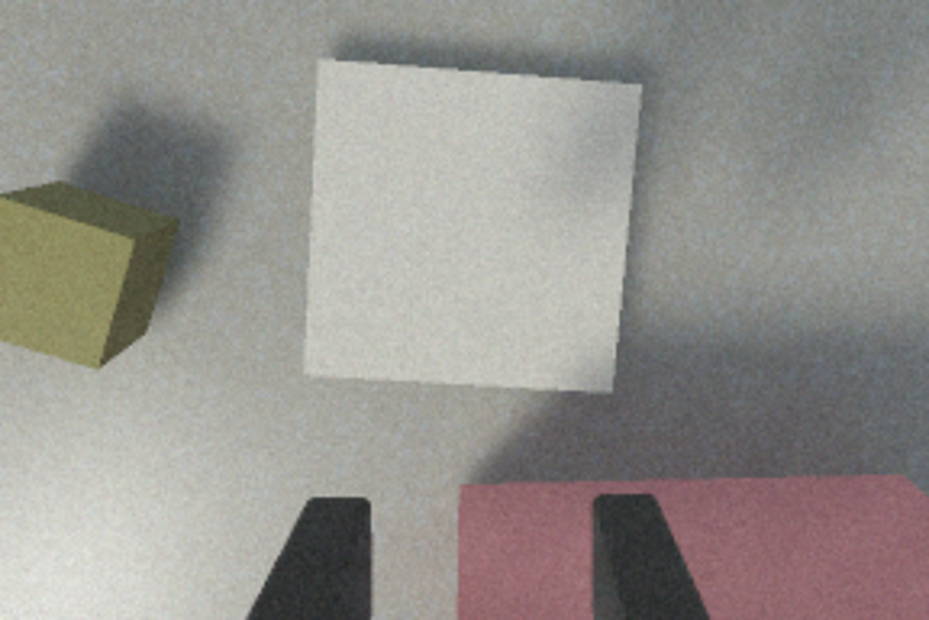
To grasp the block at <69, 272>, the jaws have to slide left.
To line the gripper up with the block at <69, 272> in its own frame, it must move 3.9 cm up.
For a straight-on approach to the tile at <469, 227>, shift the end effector 0.4 cm to the left and 4.6 cm up.
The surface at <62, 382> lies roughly 13.6 cm from the fingertips.
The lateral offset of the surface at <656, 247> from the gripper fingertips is 4.4 cm to the right.
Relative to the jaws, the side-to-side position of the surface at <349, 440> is 3.6 cm to the left.
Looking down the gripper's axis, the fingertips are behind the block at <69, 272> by 5.1 cm.
